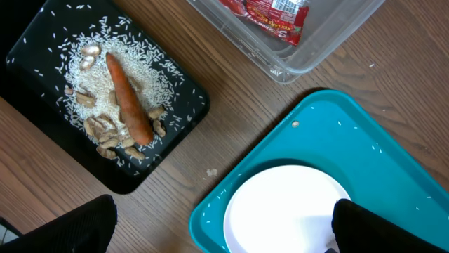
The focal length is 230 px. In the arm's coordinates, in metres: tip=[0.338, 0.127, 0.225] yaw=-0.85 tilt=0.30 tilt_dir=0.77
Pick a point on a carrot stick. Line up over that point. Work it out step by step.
Carrot stick: pixel (135, 117)
Where the gripper would land: (227, 126)
Gap right in the image ≈ -0.122 m
Gap up in the image ≈ 0.014 m
Image right, in the arm's axes = (cos(yaw), sin(yaw)) = (cos(-0.85), sin(-0.85)) = (0.660, -0.751)
Image up, in the arm's axes = (-sin(yaw), cos(yaw)) = (0.751, 0.660)
Move = gap right × image right + gap up × image up = -0.122 × (0.660, -0.751) + 0.014 × (0.751, 0.660) = (-0.070, 0.101) m
New position = tip + move = (0.338, 0.127) + (-0.070, 0.101) = (0.268, 0.228) m
Length of the move = √((-0.070)² + 0.101²) = 0.123 m
Already lined up (within 0.02 m)? 0.123 ≥ 0.02, so no
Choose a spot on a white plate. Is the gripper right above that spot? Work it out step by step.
White plate: pixel (278, 215)
Where the gripper would land: (227, 126)
Gap right in the image ≈ 0.077 m
Gap up in the image ≈ -0.131 m
Image right, in the arm's axes = (cos(yaw), sin(yaw)) = (cos(-0.85), sin(-0.85)) = (0.660, -0.751)
Image up, in the arm's axes = (-sin(yaw), cos(yaw)) = (0.751, 0.660)
Move = gap right × image right + gap up × image up = 0.077 × (0.660, -0.751) + (-0.131) × (0.751, 0.660) = (-0.048, -0.144) m
New position = tip + move = (0.338, 0.127) + (-0.048, -0.144) = (0.290, -0.017) m
Length of the move = √((-0.048)² + (-0.144)²) = 0.152 m
Lined up (within 0.02 m)? 0.152 ≥ 0.02, so no
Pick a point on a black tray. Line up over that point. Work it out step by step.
Black tray: pixel (24, 84)
Where the gripper would land: (227, 126)
Gap right in the image ≈ -0.292 m
Gap up in the image ≈ 0.054 m
Image right, in the arm's axes = (cos(yaw), sin(yaw)) = (cos(-0.85), sin(-0.85)) = (0.660, -0.751)
Image up, in the arm's axes = (-sin(yaw), cos(yaw)) = (0.751, 0.660)
Move = gap right × image right + gap up × image up = -0.292 × (0.660, -0.751) + 0.054 × (0.751, 0.660) = (-0.152, 0.255) m
New position = tip + move = (0.338, 0.127) + (-0.152, 0.255) = (0.186, 0.382) m
Length of the move = √((-0.152)² + 0.255²) = 0.297 m
Already lined up (within 0.02 m)? 0.297 ≥ 0.02, so no
